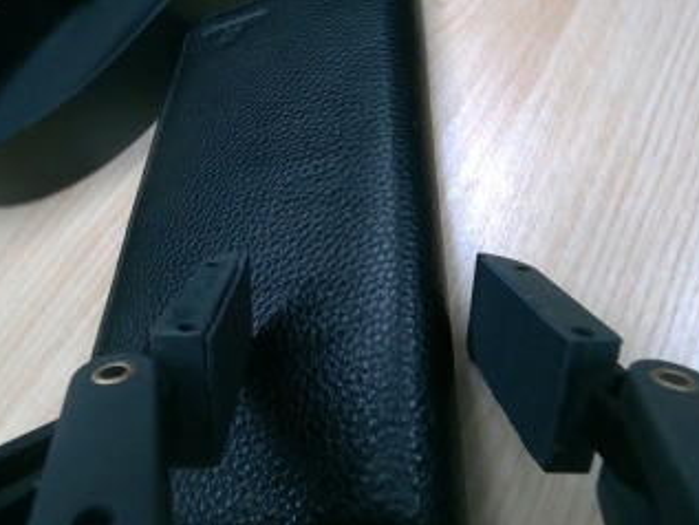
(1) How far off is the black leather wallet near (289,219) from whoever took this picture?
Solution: It's about 115 mm away.
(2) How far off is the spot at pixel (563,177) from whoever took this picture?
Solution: I'd estimate 127 mm.
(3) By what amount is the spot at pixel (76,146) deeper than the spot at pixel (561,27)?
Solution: Roughly 30 mm.
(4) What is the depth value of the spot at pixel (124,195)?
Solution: 180 mm or so.
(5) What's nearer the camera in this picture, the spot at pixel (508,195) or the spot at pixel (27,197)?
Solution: The spot at pixel (508,195) is closer to the camera.
